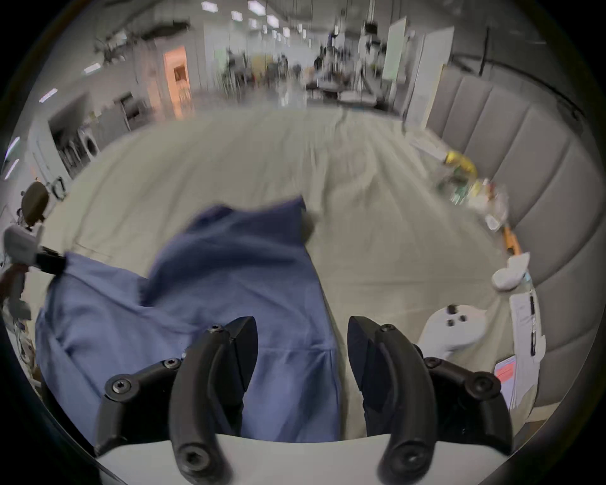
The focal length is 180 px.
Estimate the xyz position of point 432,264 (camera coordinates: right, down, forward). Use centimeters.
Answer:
(16.8, 2.9, 19.2)

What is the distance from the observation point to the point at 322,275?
7.14 inches

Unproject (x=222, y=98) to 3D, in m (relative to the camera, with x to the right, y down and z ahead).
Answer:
(-1.982, -3.549, 3.156)

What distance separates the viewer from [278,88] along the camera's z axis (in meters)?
3.514

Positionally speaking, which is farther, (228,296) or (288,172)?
(288,172)

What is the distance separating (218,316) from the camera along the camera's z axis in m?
0.144

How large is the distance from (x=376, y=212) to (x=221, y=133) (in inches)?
17.53

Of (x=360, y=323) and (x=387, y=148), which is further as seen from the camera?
(x=387, y=148)

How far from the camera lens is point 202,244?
0.166m

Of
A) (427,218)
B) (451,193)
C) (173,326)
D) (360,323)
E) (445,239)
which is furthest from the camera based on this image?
(451,193)

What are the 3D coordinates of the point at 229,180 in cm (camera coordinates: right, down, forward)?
(-12.1, -10.2, 26.8)

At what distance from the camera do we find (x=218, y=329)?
3.16 inches

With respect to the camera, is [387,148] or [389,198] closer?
[389,198]

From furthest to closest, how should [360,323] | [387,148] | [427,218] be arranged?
1. [387,148]
2. [427,218]
3. [360,323]

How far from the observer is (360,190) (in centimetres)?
26.4

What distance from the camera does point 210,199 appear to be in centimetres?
24.1

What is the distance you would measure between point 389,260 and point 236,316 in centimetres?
17.6

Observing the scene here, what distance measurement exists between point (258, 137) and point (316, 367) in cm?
44.4

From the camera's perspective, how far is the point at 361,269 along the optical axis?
0.187 meters

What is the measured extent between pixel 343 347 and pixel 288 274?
0.088 m

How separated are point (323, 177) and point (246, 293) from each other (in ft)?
0.702

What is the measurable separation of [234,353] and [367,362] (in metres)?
0.068

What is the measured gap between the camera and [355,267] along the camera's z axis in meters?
0.188
